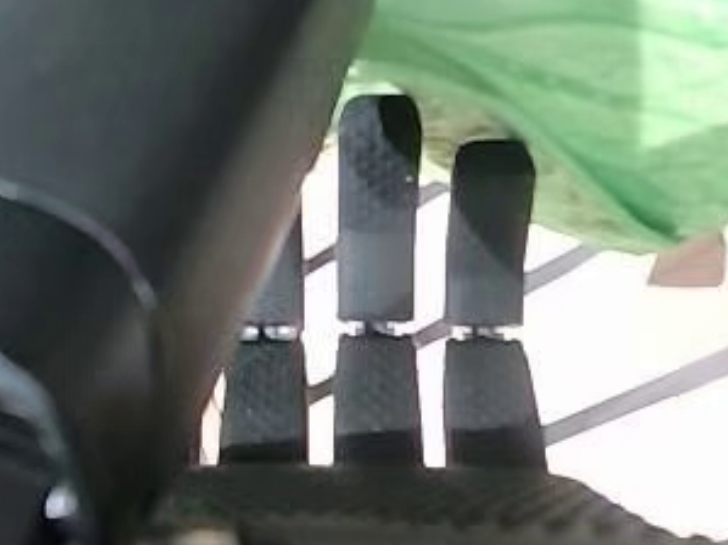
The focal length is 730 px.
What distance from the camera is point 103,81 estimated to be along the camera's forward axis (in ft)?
0.182

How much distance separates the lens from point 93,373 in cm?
4.9

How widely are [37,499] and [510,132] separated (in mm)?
111

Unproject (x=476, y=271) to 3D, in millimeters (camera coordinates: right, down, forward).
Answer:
(20, 0, 133)

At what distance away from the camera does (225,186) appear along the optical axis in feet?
0.194

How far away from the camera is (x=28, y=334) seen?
46 mm

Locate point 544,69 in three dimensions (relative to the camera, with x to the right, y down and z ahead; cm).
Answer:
(3.2, -3.7, 13.6)

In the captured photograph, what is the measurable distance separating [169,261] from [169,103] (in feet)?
0.042

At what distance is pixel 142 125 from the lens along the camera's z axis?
5.5 cm

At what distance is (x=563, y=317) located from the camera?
0.390 m

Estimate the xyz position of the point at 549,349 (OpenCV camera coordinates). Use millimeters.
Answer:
(95, 40, 392)

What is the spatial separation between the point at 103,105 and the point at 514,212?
9.2 cm

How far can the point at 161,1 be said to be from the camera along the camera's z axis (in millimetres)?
61

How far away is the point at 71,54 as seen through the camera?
56mm

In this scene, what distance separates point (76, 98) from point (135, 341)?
19mm

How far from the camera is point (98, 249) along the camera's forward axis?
1.99 inches
